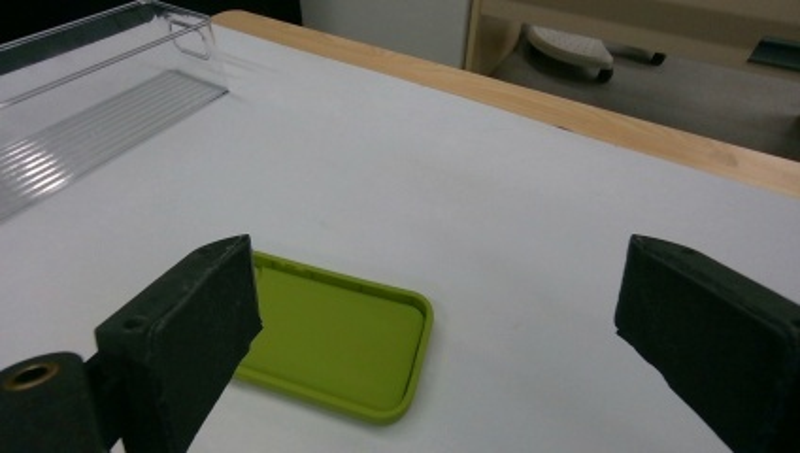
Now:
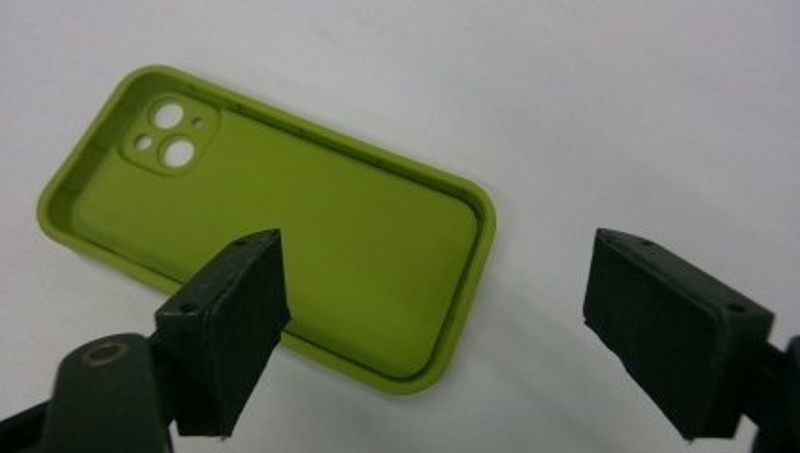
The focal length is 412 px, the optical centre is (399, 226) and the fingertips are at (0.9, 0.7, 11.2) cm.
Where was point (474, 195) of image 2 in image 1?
[419, 299]
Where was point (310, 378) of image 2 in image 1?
[310, 421]
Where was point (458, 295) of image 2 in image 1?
[414, 358]
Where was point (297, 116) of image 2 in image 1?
[310, 265]
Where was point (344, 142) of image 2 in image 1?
[339, 277]
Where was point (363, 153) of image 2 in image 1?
[351, 283]
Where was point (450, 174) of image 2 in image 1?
[403, 289]
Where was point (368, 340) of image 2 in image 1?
[352, 390]
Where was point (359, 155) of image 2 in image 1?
[349, 285]
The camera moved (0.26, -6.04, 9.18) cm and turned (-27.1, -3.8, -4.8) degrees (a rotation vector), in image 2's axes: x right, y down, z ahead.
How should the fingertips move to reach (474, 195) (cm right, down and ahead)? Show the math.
Same point in image 1: (419, 299)
Lens distortion: small
With the camera's turn undone = (419, 299) rotated by (27.1, 3.8, 4.8) degrees = (450, 102)
Shift in y = 102 - 195 = -93 px
Pixels from centre = 102 - 226 = -124 px
Depth = (focal length * move down - pixels from centre * move ahead) / shift = (412 * (-6.04) - (-124) * 9.18) / (-93) = (-2488.48 - (-1138.32)) / (-93) = -1350.16 / (-93) = 14.5 cm
Right of the camera = (x - centre x) * depth / focal length = (474 - 399) * 14.5 / 412 = 2.6 cm
Down from the camera = (y - centre y) * depth / focal length = (195 - 226) * 14.5 / 412 = -1.1 cm
Offset = (right, down, depth) - fingertips = (2.6, -1.1, 14.5) - (0.9, 0.7, 11.2) = (1.7, -1.8, 3.3) cm
Between the fingers? no
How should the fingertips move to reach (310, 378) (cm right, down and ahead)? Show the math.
Same point in image 1: (310, 421)
Lens distortion: small
With the camera's turn undone = (310, 421) rotated by (27.1, 3.8, 4.8) degrees = (339, 206)
Shift in y = 206 - 378 = -172 px
Pixels from centre = 206 - 226 = -20 px
Depth = (focal length * move down - pixels from centre * move ahead) / shift = (412 * (-6.04) - (-20) * 9.18) / (-172) = (-2488.48 - (-183.6)) / (-172) = -2304.88 / (-172) = 13.4 cm
Right of the camera = (x - centre x) * depth / focal length = (310 - 399) * 13.4 / 412 = -2.9 cm
Down from the camera = (y - centre y) * depth / focal length = (378 - 226) * 13.4 / 412 = 4.9 cm
Offset = (right, down, depth) - fingertips = (-2.9, 4.9, 13.4) - (0.9, 0.7, 11.2) = (-3.8, 4.2, 2.2) cm
Between the fingers? no
